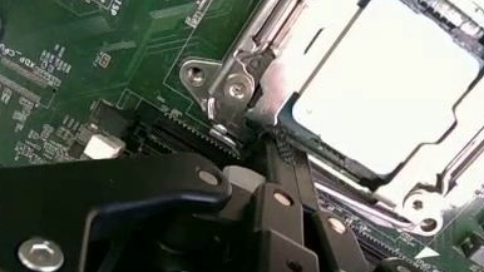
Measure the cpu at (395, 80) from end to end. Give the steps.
Physical size: about 4.3 cm
Opposite edges: (341, 151), (438, 26)
Size in pixels = sqrt((438 - 341)^2 + (151 - 26)^2) = 158 px
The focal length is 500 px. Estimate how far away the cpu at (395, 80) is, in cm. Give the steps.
Depth = focal length * physical size / size in pixels = 500 * 4.3 / 158 = 13.6 cm
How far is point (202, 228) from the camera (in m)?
0.112
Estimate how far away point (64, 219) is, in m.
0.083
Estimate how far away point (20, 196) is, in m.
0.083
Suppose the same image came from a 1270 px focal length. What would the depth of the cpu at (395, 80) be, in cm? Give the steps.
Depth = focal length * physical size / size in pixels = 1270 * 4.3 / 158 = 34.6 cm
